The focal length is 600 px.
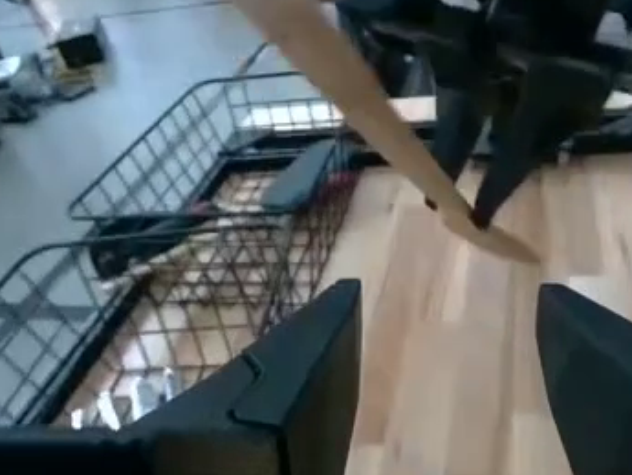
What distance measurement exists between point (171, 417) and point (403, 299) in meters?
0.471

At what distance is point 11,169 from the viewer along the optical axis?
128.05 inches

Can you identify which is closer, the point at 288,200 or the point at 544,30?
the point at 544,30

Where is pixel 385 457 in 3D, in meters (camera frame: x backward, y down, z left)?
(-0.407, 0.150, -0.049)

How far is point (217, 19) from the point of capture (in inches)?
188.98

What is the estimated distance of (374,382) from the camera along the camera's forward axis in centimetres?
46.0

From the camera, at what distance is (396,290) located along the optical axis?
53.6cm

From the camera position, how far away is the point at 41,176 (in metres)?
3.102

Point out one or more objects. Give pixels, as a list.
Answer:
- light wooden spatula (339, 74)

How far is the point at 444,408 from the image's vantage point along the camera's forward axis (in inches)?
16.71

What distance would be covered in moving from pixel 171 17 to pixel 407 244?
16.639ft

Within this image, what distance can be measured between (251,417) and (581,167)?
63.9 centimetres

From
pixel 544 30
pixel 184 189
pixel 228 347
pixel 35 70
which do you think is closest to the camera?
pixel 544 30

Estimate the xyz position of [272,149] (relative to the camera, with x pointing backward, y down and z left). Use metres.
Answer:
(-0.803, -0.118, 0.056)

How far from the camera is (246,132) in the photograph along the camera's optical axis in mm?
848

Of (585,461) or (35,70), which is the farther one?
(35,70)

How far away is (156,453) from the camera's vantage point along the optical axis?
4.0 centimetres

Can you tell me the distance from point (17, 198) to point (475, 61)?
3.048 metres
